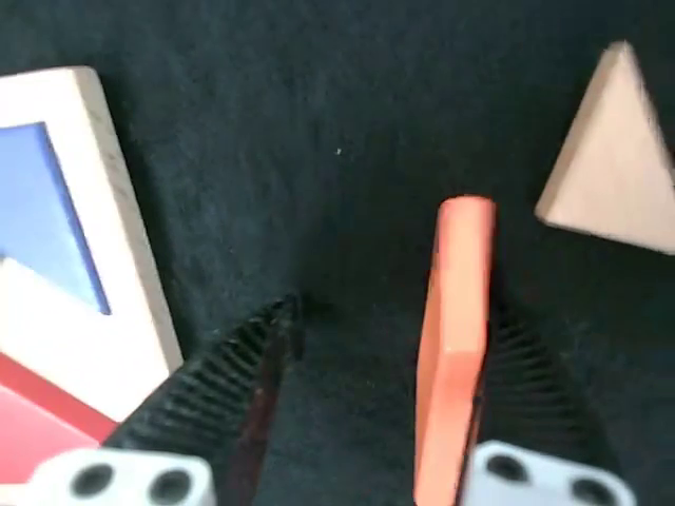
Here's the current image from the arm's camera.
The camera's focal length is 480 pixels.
[request] Is pixel x=229, y=41 located more distant from the camera compared to pixel x=282, y=399?
[reply] no
[request] Checking: how far is pixel x=235, y=328 from my camera right now?
[reply] The camera is 111 millimetres from pixel x=235, y=328.
[request] How far is pixel x=193, y=455 from me, looking through this camera?
[reply] It's roughly 80 millimetres from the lens.
[request] For this image, determine the depth of pixel x=140, y=382.
[reply] The camera is 132 millimetres from pixel x=140, y=382.
[request] What distance separates pixel x=600, y=67 from the camera?
[reply] The camera is 96 millimetres from pixel x=600, y=67.
[request] What's the depth to pixel x=123, y=268?
[reply] About 114 millimetres.
